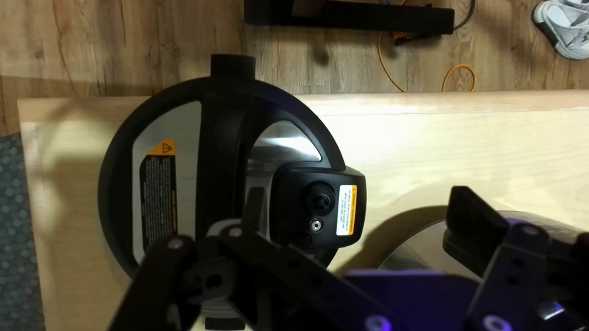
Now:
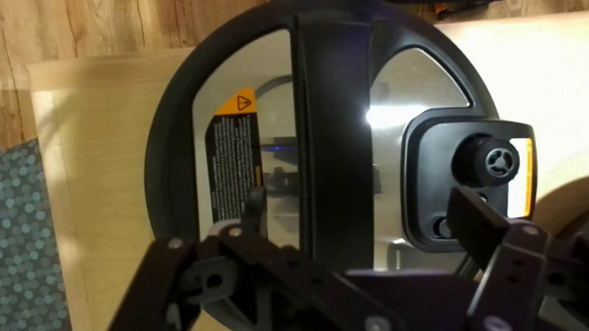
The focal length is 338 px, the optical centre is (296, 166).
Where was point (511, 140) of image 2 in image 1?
[340, 186]
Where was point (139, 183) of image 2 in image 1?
[96, 192]
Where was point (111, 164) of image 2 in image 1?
[76, 177]
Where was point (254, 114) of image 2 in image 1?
[173, 156]
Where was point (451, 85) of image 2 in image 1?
[308, 146]
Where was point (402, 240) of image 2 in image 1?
hidden
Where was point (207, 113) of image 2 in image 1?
[142, 153]
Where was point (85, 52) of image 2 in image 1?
[68, 46]
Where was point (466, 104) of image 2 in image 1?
[318, 159]
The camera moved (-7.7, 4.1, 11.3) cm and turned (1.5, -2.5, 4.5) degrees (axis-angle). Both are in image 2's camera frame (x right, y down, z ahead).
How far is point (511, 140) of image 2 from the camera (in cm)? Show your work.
In image 1: (340, 186)
Lens distortion: small
Corrected for the turn = (340, 186) rotated by (-1.5, 2.5, -4.5) degrees = (357, 191)
Parallax in x = 357 - 511 = -154 px
Pixels from centre = 357 - 296 = 61 px
Depth = (focal length · move right - pixels from centre · move ahead) / parallax = (338 · (-7.7) - 61 · 11.3) / (-154) = (-2602.6 - 689.3) / (-154) = -3291.9 / (-154) = 21.4 cm
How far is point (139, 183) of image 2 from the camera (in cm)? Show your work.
In image 1: (96, 192)
Lens distortion: small
Corrected for the turn = (96, 192) rotated by (-1.5, 2.5, -4.5) degrees = (118, 215)
Parallax in y = 215 - 183 = 32 px
Pixels from centre = 215 - 166 = 49 px
Depth = (focal length · move down - pixels from centre · move ahead) / parallax = (338 · 4.1 - 49 · 11.3) / 32 = (1385.8 - 553.7) / 32 = 832.1 / 32 = 26.0 cm
